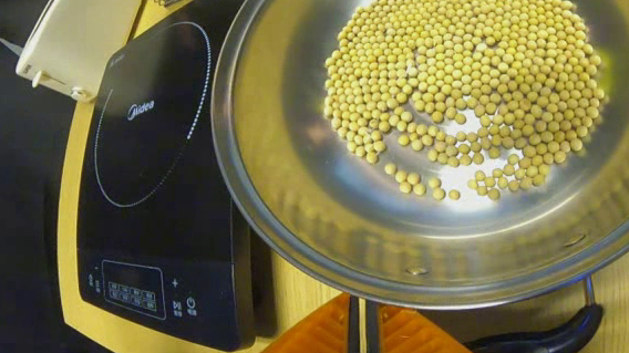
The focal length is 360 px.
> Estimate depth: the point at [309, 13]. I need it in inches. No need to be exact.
9 in or so.
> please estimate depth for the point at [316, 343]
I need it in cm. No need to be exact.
Looks like 11 cm.
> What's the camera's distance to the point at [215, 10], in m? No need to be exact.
The camera is 0.29 m from the point at [215, 10].
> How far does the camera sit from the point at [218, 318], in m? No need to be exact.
About 0.21 m from the camera.
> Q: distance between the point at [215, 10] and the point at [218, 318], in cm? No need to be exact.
Around 29 cm, point to point.
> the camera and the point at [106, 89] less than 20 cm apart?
Nope.
